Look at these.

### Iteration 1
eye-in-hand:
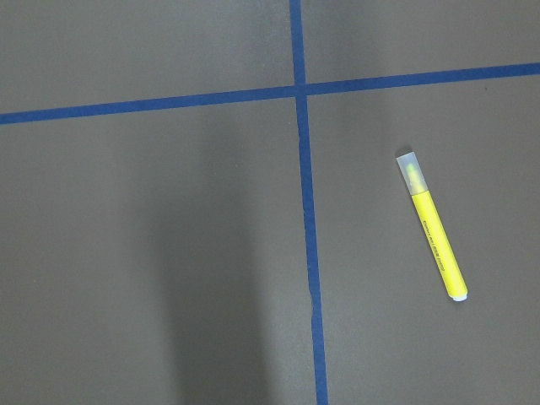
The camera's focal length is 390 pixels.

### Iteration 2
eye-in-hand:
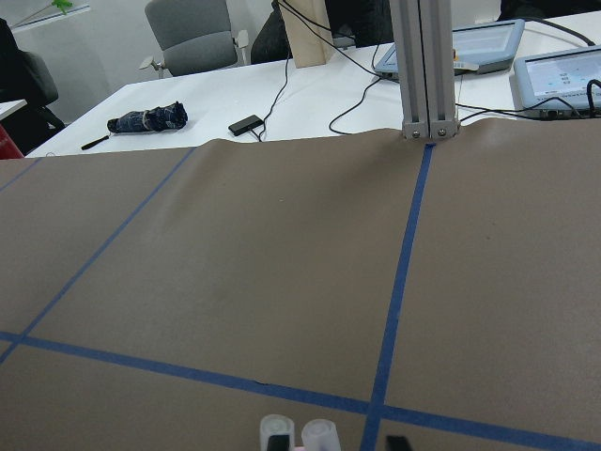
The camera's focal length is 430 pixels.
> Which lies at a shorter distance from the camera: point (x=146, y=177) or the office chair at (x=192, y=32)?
Point (x=146, y=177) is nearer.
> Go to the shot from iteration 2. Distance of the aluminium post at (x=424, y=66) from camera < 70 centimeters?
Yep.
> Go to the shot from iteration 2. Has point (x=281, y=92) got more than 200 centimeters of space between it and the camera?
Nope.
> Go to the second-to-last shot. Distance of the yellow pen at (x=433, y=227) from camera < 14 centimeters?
Nope.
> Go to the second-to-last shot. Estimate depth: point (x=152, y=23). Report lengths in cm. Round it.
That's 36 centimeters.
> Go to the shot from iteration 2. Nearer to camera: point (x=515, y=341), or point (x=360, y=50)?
It's point (x=515, y=341).
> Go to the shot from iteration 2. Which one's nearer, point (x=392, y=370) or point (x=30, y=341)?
Closer: point (x=392, y=370)
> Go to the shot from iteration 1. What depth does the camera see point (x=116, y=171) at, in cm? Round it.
Approximately 37 centimeters.
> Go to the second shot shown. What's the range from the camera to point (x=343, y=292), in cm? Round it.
41 centimeters, roughly.
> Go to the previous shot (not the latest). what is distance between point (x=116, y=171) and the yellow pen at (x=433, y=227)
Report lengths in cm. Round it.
The distance is about 29 centimeters.
